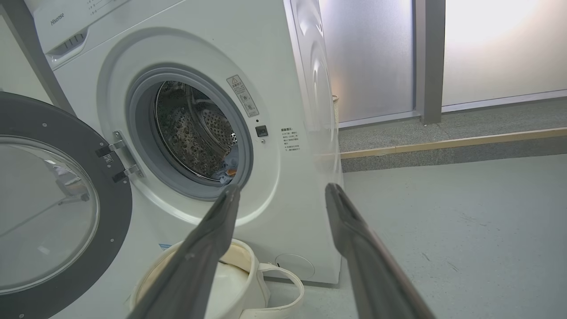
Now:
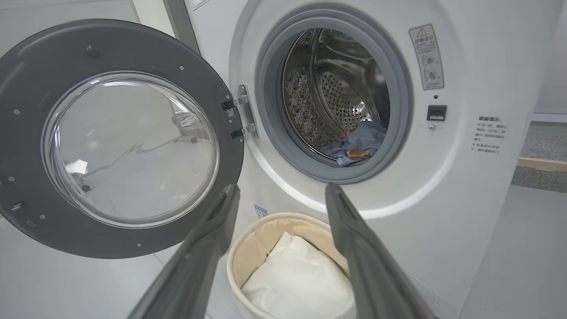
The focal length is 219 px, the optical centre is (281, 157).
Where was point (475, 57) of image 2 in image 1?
[264, 93]
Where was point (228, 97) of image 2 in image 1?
[102, 144]
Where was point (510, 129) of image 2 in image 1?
[299, 133]
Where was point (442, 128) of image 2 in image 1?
[268, 140]
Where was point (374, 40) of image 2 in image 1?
[208, 87]
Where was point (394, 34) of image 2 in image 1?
[220, 82]
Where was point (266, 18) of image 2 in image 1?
[124, 74]
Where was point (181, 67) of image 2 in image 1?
[44, 124]
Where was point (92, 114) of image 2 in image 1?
out of view
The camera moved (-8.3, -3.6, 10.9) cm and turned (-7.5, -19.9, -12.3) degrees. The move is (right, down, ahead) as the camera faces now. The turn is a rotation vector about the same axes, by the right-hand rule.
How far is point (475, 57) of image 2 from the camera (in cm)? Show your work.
Match in image 1: (264, 93)
Lens distortion: too large to triangulate
Depth by eye ≈ 22.2 cm
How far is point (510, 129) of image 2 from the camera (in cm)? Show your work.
Match in image 1: (299, 133)
Lens distortion: too large to triangulate
Depth by eye ≈ 22.7 cm
